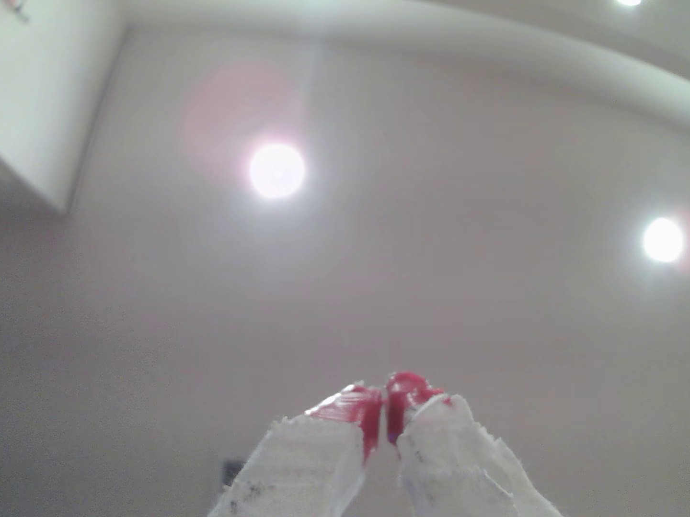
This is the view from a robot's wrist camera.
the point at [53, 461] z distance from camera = 101.0 cm.
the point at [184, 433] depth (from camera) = 105.3 cm.
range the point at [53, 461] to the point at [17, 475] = 10.8 cm.
